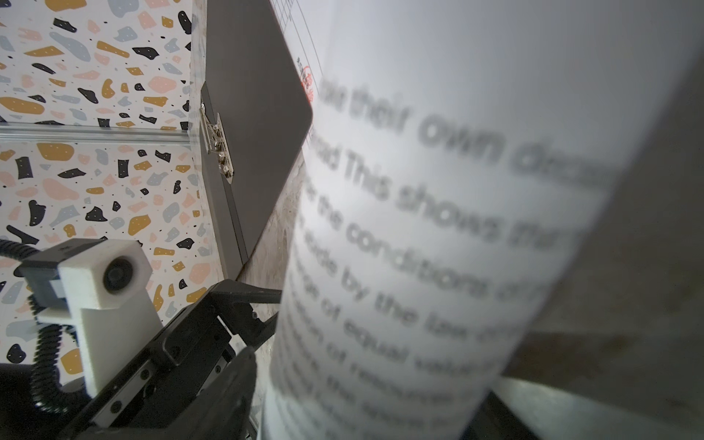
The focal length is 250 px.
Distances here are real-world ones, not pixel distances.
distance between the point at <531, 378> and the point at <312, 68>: 16.0 centimetres.
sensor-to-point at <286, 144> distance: 18.2 centimetres.
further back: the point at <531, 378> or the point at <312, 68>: The point at <312, 68>.
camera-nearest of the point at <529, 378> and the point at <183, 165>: The point at <529, 378>.
